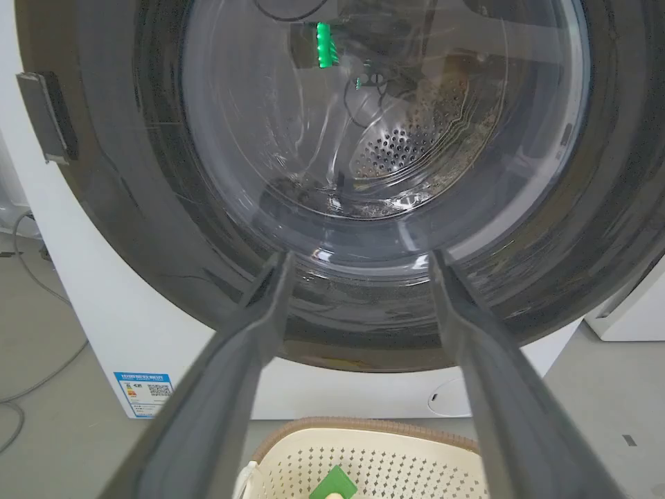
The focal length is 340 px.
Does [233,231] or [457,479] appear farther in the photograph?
[457,479]

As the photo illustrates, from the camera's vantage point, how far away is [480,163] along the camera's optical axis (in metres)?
0.315

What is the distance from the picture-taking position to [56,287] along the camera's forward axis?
2.575 ft

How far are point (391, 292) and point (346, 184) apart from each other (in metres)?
0.123

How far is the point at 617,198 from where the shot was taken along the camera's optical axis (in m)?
0.252

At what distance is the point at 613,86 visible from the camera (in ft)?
0.726

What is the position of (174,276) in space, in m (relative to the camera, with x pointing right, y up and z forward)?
(-0.144, -0.025, 0.325)

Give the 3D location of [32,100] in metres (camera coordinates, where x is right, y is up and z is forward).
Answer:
(-0.202, 0.101, 0.235)

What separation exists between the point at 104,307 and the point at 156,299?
0.204ft

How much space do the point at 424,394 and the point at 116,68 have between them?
50.6 centimetres

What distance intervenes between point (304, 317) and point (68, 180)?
0.230 meters

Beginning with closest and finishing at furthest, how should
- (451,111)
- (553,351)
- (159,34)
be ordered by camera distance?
(159,34), (451,111), (553,351)

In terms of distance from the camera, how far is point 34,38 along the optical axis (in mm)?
222

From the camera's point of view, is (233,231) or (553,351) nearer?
(233,231)

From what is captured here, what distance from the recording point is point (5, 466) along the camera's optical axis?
1.611 ft

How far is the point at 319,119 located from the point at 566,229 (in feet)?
0.805

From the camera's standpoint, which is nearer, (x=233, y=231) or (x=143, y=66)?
(x=143, y=66)

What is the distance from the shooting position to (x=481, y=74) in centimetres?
27.1

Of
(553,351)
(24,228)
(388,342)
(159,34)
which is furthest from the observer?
(24,228)

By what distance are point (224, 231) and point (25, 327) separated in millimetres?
643

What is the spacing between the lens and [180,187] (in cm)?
29.6

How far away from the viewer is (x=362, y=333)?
14.13 inches

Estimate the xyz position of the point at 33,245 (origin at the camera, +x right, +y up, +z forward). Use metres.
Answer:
(-0.759, 0.010, 0.907)
